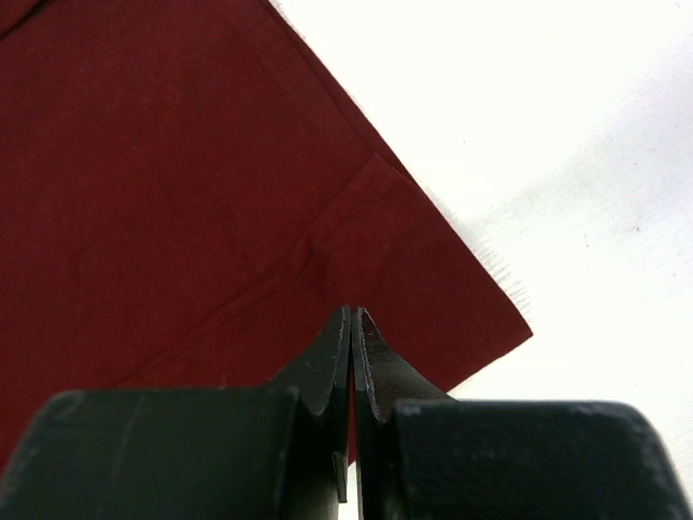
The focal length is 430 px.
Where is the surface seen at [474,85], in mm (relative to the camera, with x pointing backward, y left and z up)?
(-210, -59, 90)

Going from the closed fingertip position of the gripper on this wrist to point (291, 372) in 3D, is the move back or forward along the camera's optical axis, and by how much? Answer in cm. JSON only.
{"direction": "back", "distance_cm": 6.0}

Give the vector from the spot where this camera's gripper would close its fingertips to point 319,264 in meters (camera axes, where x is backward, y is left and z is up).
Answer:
(-0.074, 0.017, 0.019)

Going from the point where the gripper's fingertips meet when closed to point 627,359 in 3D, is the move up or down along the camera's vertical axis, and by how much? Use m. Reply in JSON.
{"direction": "down", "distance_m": 0.030}

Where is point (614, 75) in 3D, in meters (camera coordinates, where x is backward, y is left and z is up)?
(-0.206, -0.127, 0.094)

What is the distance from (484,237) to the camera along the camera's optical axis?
0.714ft

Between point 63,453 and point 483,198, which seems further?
point 483,198

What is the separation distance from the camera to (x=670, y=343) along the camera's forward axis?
218mm

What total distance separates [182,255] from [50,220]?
74 millimetres

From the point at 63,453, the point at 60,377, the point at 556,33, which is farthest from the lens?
the point at 60,377

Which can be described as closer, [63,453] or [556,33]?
[63,453]

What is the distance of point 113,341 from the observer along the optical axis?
0.760 feet

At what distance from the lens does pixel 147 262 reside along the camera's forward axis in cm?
22.8

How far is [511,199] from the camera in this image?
0.215 metres

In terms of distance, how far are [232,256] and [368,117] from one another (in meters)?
0.101

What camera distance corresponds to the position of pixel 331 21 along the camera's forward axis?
0.210m

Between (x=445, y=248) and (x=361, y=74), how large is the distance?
0.097 meters

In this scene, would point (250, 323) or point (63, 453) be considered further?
point (250, 323)

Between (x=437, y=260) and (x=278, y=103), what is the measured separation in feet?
0.373

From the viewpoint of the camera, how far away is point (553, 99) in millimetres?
208

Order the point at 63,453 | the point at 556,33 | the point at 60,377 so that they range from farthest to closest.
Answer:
1. the point at 60,377
2. the point at 556,33
3. the point at 63,453

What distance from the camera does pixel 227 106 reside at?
0.217 metres

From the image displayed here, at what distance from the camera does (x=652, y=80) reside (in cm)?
20.5

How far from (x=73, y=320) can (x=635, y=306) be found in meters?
0.300

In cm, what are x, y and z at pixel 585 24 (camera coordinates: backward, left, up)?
(-20.4, -11.1, 11.7)

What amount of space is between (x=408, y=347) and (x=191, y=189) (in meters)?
0.141

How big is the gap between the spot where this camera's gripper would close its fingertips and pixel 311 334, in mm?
83
